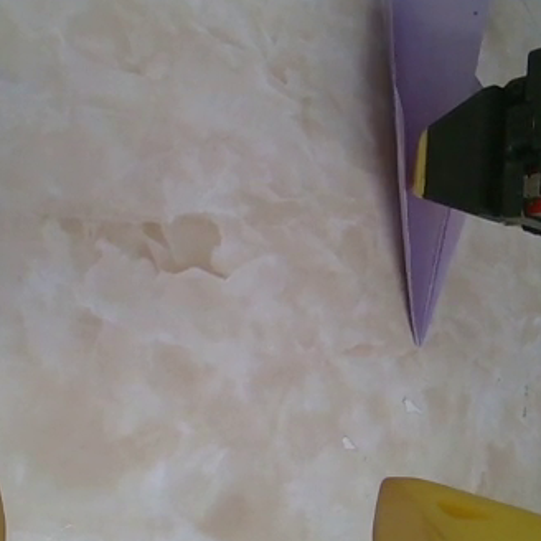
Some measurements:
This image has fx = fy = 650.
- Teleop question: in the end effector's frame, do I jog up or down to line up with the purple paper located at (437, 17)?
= up
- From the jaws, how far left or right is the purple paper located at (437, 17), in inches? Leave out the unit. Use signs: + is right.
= 5.2
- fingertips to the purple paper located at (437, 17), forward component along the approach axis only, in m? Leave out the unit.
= 0.302
